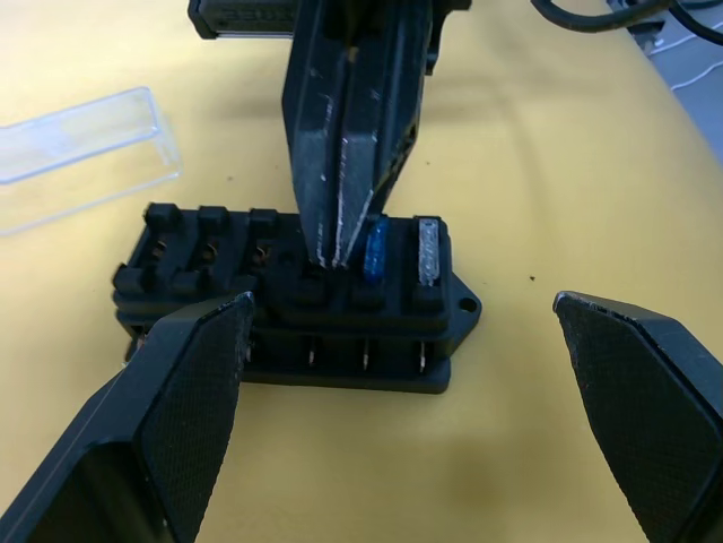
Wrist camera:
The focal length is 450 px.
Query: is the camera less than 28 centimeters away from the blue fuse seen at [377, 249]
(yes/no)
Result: yes
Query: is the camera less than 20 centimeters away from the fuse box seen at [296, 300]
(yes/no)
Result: yes
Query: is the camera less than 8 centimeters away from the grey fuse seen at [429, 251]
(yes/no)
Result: no
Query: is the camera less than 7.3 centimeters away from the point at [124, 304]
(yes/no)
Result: no
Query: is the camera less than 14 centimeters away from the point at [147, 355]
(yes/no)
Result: yes
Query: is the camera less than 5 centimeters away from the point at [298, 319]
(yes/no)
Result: no
